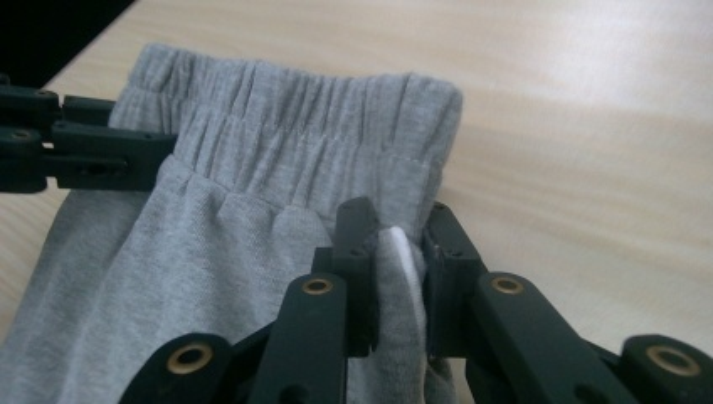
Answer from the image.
Assess if the waistband located at <295, 108> is at a larger distance from the camera than the white tag located at <402, 253>. Reply YES or NO. YES
What's the range from the camera to the spot at pixel <567, 103>? Its depth is about 16.7 cm.
How far do you reckon the spot at pixel <26, 228> is from the spot at pixel <666, 79>? Somewhere around 37.8 cm.
From where the camera sits, does the spot at pixel <26, 228> lie nearer than the spot at pixel <607, 22>? Reply YES or NO. NO
How far is the spot at pixel <126, 350> from me, looking through this camera? The spot at pixel <126, 350> sits about 13.0 cm away.
please estimate depth for the spot at pixel <174, 366> Approximately 5.5 cm.
